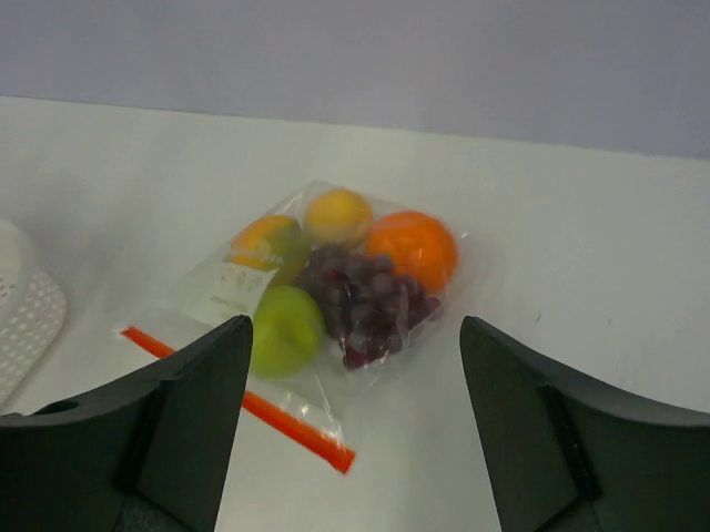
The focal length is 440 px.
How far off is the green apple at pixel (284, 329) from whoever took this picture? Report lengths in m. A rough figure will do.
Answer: 0.34 m.
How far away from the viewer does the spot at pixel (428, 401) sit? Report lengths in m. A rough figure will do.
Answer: 0.37 m.
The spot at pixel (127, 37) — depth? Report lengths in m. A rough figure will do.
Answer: 0.51 m.
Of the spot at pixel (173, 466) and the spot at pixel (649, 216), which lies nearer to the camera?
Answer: The spot at pixel (173, 466).
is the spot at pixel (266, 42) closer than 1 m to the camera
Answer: Yes.
